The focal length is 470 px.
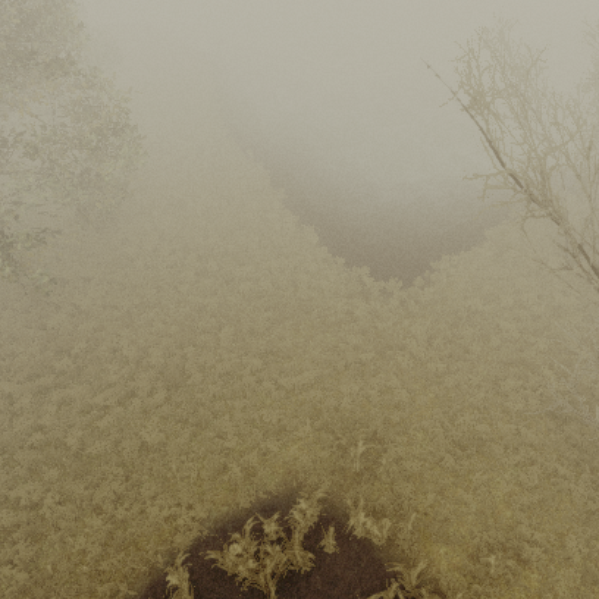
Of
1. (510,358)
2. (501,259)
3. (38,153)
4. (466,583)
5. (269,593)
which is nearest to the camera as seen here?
(466,583)

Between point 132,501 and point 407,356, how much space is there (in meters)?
9.21

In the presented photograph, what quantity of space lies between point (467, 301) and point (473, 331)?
1761 millimetres

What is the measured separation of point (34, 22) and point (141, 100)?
24.2 m

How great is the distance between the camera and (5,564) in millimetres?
13446

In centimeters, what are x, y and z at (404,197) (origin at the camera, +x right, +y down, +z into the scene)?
(580, -566, 2484)

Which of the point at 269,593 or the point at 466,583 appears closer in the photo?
the point at 466,583

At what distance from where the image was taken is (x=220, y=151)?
98.8ft

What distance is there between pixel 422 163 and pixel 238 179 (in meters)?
11.1

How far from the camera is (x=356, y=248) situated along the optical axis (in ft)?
71.5

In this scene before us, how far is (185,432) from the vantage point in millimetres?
15441

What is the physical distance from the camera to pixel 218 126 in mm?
32753

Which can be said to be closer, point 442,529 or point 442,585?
point 442,585

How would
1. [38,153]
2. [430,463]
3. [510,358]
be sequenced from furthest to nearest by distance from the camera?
[38,153] > [510,358] > [430,463]

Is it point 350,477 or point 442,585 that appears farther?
point 350,477

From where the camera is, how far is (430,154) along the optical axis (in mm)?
28416

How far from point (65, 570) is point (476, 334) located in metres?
13.8

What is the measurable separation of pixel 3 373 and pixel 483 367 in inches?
655
